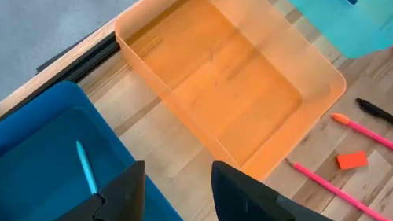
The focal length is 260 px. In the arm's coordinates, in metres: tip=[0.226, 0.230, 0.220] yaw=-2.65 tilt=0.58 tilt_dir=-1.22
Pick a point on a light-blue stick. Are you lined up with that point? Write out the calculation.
Light-blue stick: at (87, 166)
Where the gripper would land: (155, 183)
Error right in the picture ≈ -0.083 m
Error up in the picture ≈ 0.023 m
Picture right, in the arm's axes = (cos(yaw), sin(yaw)) = (cos(-2.65), sin(-2.65)) = (-0.882, -0.472)
Picture up, in the arm's axes = (-sin(yaw), cos(yaw)) = (0.472, -0.882)
Move = error right * picture right + error up * picture up = -0.083 * (-0.882, -0.472) + 0.023 * (0.472, -0.882) = (0.084, 0.019) m
New position = tip + move = (0.226, 0.230) + (0.084, 0.019) = (0.310, 0.249) m
Distance to move = sqrt(0.084^2 + 0.019^2) = 0.086 m
Lined up (within 0.02 m)? 0.086 >= 0.02, so no
